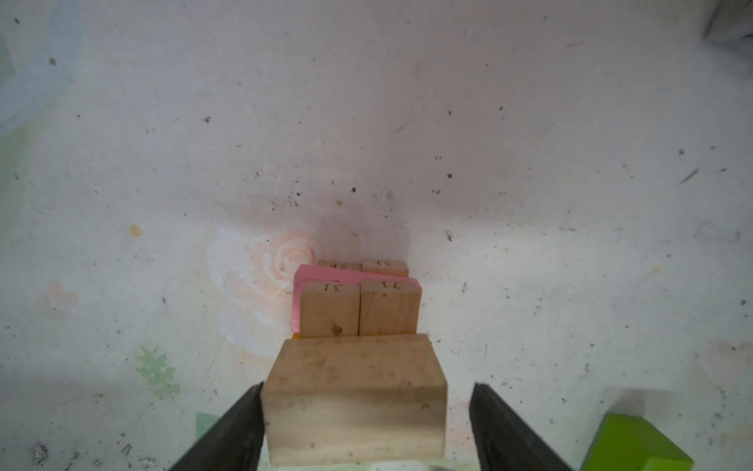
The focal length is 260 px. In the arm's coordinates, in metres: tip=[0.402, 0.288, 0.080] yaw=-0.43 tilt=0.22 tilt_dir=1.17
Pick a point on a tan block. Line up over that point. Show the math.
Tan block: pixel (354, 395)
Going straight down, the gripper lands at: (365, 401)
Error right in the picture ≈ -0.003 m
Error up in the picture ≈ 0.010 m
Picture right, in the arm's axes = (cos(yaw), sin(yaw)) = (cos(-0.43), sin(-0.43)) = (0.909, -0.417)
Picture up, in the arm's axes = (-sin(yaw), cos(yaw)) = (0.417, 0.909)
Move = error right × picture right + error up × picture up = -0.003 × (0.909, -0.417) + 0.010 × (0.417, 0.909) = (0.001, 0.010) m
Goal = tip + move = (0.402, 0.288) + (0.001, 0.010) = (0.403, 0.298) m
Distance to move = √(0.001² + 0.010²) = 0.010 m
Lined up before the move (within 0.02 m)? 0.010 < 0.02, so yes
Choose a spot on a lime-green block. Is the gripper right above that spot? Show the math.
Lime-green block: pixel (628, 447)
Going straight down, the gripper lands at: (365, 401)
Error right in the picture ≈ 0.163 m
Error up in the picture ≈ -0.079 m
Picture right, in the arm's axes = (cos(yaw), sin(yaw)) = (cos(-0.43), sin(-0.43)) = (0.909, -0.417)
Picture up, in the arm's axes = (-sin(yaw), cos(yaw)) = (0.417, 0.909)
Move = error right × picture right + error up × picture up = 0.163 × (0.909, -0.417) + (-0.079) × (0.417, 0.909) = (0.115, -0.140) m
Goal = tip + move = (0.402, 0.288) + (0.115, -0.140) = (0.517, 0.148) m
Distance to move = √(0.115² + (-0.140)²) = 0.181 m
Lined up (within 0.02 m)? 0.181 ≥ 0.02, so no
